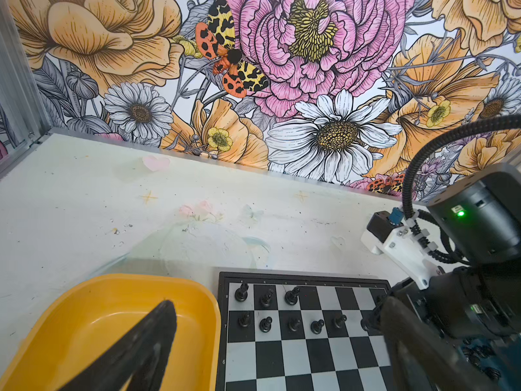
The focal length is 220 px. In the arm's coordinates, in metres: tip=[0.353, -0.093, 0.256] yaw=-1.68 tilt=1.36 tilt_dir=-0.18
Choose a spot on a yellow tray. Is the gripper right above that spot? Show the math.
Yellow tray: pixel (93, 315)
Going straight down, the gripper lands: below the image
Offset right in the image ~ -0.148 m
Offset up in the image ~ 0.069 m
Image right, in the arm's axes = (cos(yaw), sin(yaw)) = (cos(-1.68), sin(-1.68)) = (-0.109, -0.994)
Image up, in the arm's axes = (-sin(yaw), cos(yaw)) = (0.994, -0.109)
Move = offset right * image right + offset up * image up = -0.148 * (-0.109, -0.994) + 0.069 * (0.994, -0.109) = (0.085, 0.140) m
Goal = tip + move = (0.353, -0.093) + (0.085, 0.140) = (0.438, 0.047) m
Distance to move = sqrt(0.085**2 + 0.140**2) = 0.164 m
Lined up (within 0.02 m)? 0.164 >= 0.02, so no
